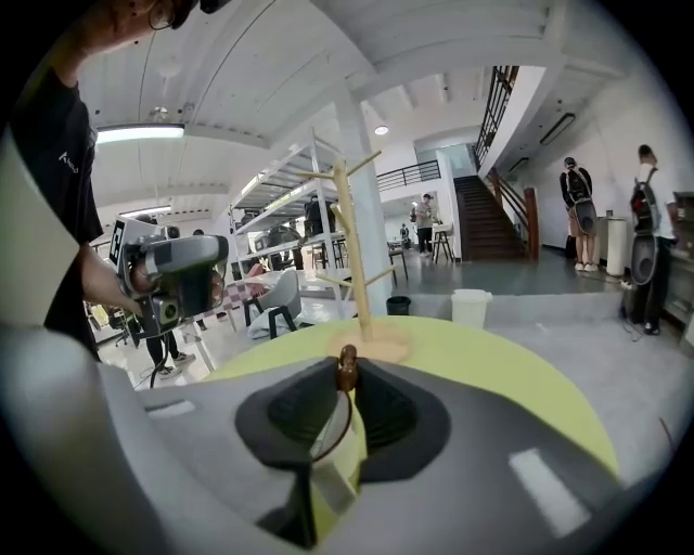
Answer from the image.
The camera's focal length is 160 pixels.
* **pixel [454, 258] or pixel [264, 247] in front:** Pixel [264, 247]
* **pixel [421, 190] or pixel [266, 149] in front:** Pixel [266, 149]
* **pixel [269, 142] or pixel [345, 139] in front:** Pixel [345, 139]
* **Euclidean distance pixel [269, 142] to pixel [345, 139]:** 166 cm
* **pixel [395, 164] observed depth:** 661 cm
